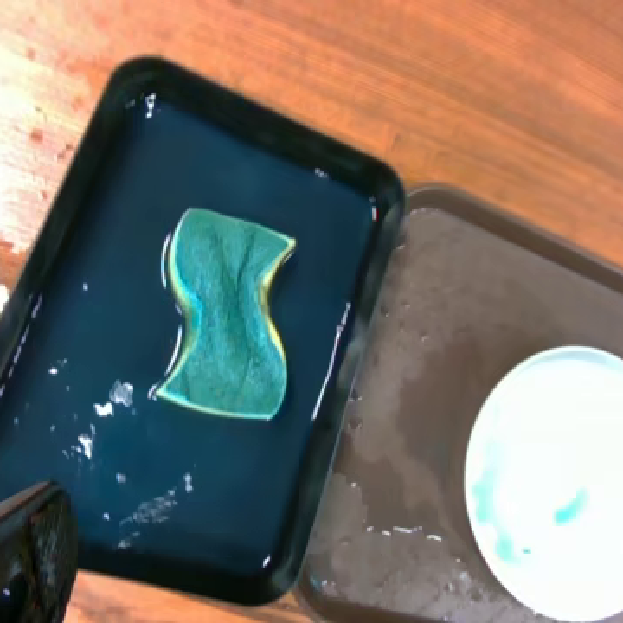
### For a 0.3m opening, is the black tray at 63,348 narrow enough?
Yes

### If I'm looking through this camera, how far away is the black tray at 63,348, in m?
0.310m

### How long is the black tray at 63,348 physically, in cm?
27.4cm

